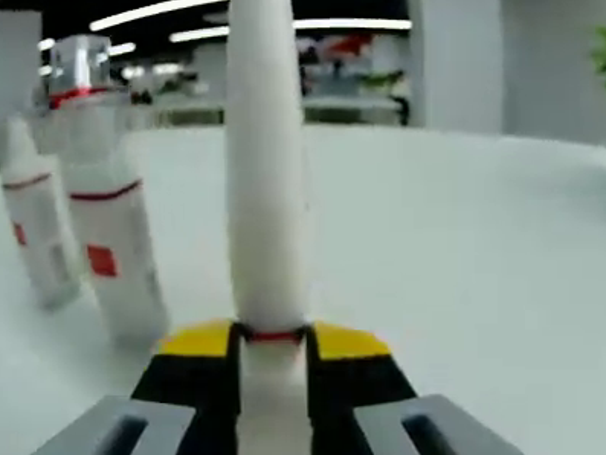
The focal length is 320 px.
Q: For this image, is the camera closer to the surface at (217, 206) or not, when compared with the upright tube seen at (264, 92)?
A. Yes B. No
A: B. No
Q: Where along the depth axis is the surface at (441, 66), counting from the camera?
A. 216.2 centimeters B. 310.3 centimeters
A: A. 216.2 centimeters
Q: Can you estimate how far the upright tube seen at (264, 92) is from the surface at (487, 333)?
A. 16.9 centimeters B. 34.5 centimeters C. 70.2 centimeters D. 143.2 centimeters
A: A. 16.9 centimeters
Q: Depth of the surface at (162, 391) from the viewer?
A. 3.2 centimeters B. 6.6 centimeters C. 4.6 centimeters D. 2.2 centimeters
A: B. 6.6 centimeters
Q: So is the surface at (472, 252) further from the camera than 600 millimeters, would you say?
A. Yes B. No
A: B. No
